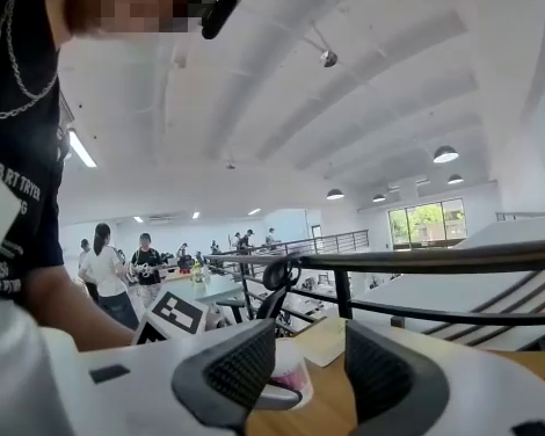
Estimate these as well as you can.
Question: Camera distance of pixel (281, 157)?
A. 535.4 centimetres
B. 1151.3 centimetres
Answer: A

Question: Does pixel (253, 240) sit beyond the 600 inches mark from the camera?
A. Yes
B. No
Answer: B

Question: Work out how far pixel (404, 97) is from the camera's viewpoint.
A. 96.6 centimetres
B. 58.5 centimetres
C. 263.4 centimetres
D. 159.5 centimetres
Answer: C

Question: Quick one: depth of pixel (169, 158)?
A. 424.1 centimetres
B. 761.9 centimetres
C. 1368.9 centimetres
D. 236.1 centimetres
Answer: A

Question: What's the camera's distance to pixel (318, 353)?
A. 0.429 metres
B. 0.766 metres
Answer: A

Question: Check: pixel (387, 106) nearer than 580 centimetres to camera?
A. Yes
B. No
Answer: A

